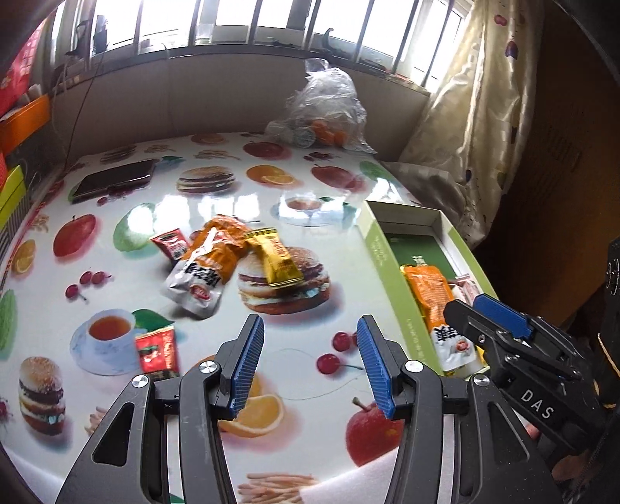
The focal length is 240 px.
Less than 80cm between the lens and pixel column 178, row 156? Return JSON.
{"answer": true}

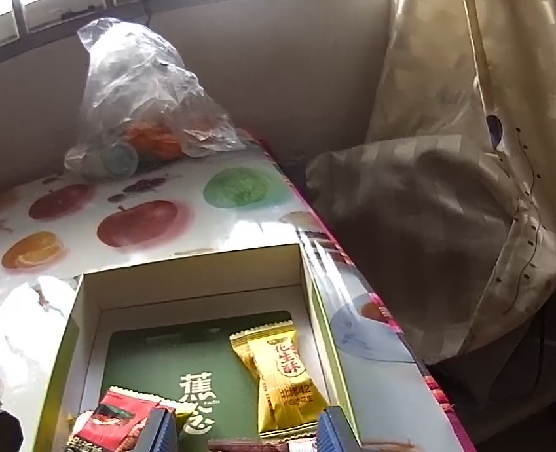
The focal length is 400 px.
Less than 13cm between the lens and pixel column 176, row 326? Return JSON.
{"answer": false}

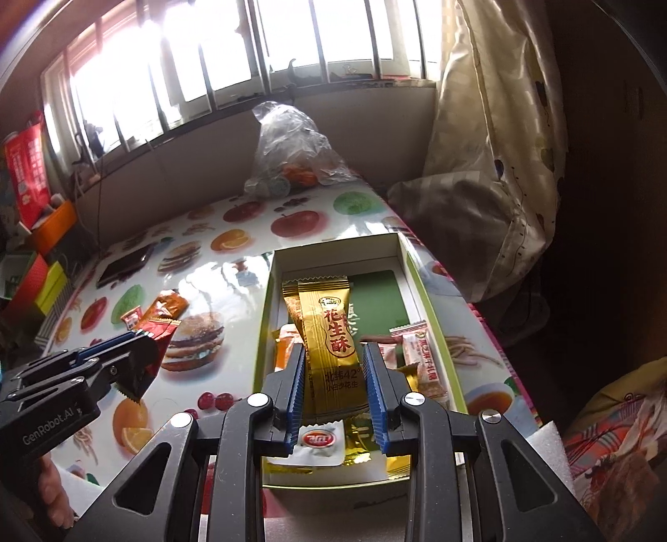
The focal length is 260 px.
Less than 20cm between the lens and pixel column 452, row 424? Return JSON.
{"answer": true}

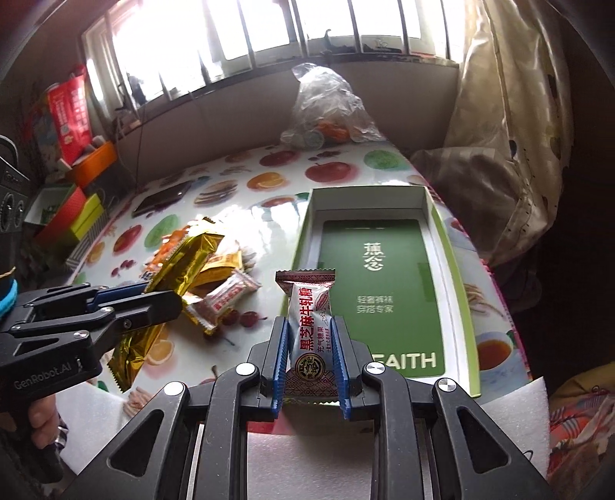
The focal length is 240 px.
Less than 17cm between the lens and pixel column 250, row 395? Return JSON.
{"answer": true}

